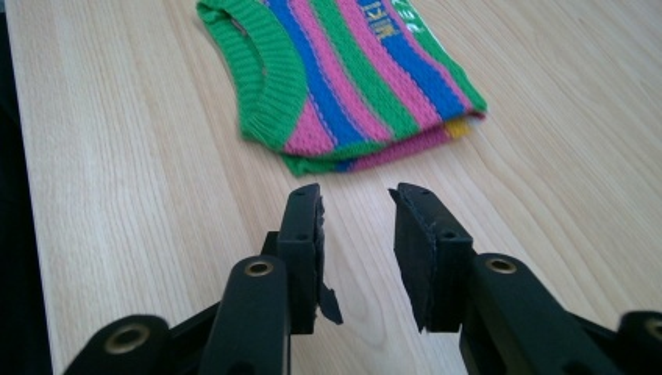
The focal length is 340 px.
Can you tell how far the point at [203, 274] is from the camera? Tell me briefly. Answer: The point at [203, 274] is at a depth of 15 cm.
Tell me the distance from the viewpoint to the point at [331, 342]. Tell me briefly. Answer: From where the picture was taken, the point at [331, 342] is about 15 cm away.
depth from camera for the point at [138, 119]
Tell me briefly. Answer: The z-distance from the camera to the point at [138, 119] is 18 cm.
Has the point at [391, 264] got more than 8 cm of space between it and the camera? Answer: Yes.
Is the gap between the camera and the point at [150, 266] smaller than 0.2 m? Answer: Yes.
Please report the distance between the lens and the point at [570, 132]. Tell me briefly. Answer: The point at [570, 132] sits 23 cm from the camera.
